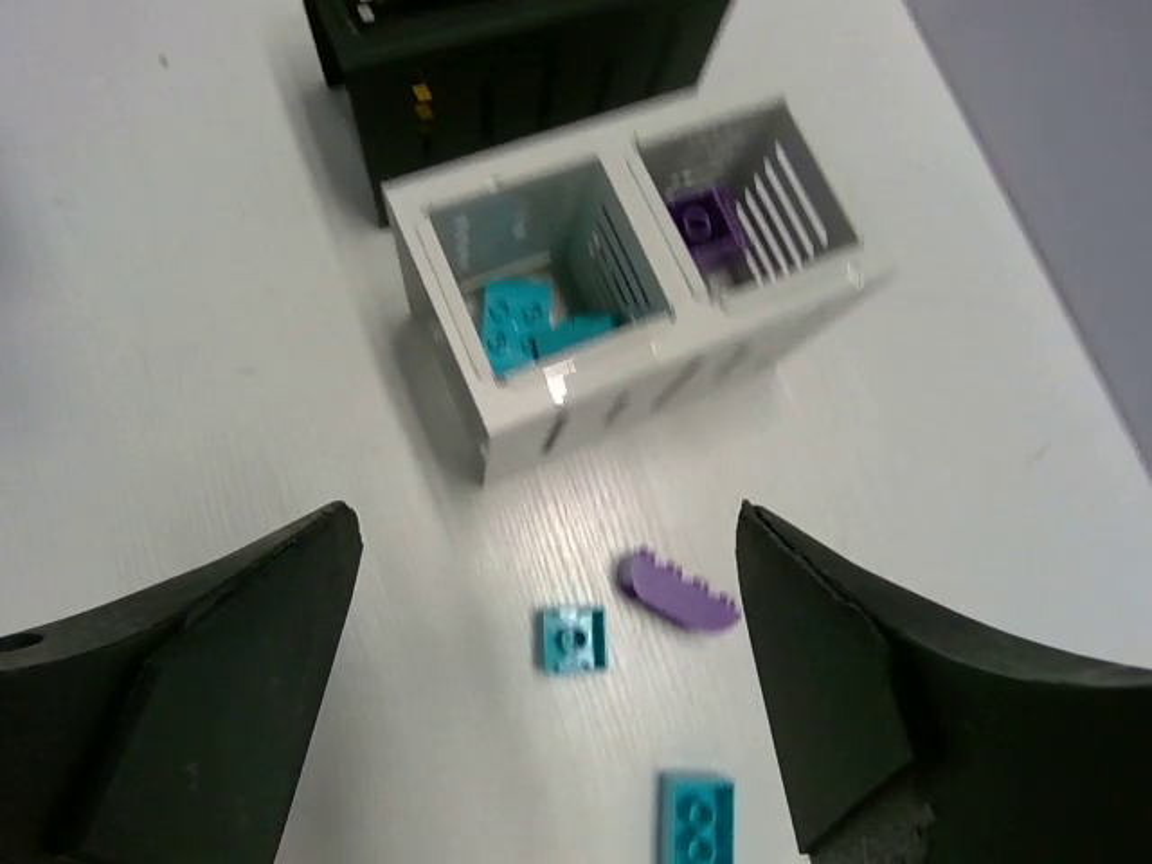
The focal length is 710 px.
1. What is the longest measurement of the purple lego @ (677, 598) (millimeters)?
roughly 63 millimeters
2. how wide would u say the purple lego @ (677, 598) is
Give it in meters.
roughly 0.022 meters
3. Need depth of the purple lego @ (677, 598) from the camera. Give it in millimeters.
roughly 351 millimeters
